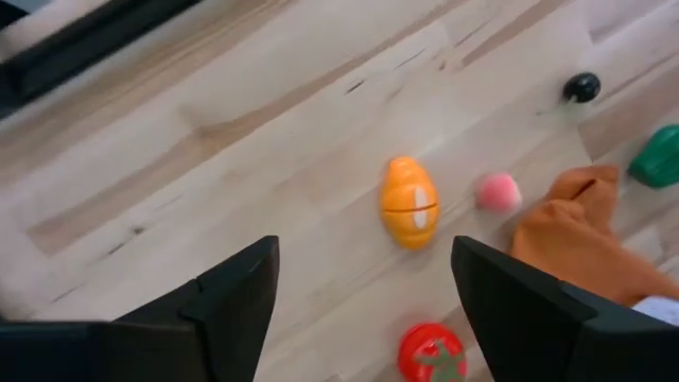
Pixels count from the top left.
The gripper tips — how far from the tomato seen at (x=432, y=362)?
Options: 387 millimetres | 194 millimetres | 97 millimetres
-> 194 millimetres
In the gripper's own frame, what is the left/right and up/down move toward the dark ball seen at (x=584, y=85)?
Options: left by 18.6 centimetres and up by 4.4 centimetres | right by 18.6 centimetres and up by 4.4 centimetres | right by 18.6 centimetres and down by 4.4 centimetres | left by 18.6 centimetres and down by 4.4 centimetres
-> right by 18.6 centimetres and up by 4.4 centimetres
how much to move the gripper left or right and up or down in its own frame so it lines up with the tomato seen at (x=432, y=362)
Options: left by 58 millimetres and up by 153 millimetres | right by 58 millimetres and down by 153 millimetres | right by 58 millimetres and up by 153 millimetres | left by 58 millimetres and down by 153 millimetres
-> right by 58 millimetres and down by 153 millimetres
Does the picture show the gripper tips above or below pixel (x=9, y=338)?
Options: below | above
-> above
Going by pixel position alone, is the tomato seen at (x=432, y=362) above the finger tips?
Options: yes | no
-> no
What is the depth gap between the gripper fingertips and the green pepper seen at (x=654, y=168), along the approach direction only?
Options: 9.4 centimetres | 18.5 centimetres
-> 18.5 centimetres
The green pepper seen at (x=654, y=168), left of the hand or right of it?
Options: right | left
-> right
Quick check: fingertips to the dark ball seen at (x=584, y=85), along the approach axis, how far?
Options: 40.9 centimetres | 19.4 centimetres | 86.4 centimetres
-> 19.4 centimetres
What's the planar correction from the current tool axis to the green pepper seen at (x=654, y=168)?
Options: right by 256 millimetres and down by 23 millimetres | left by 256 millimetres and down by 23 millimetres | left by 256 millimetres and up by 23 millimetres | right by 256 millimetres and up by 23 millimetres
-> right by 256 millimetres and down by 23 millimetres
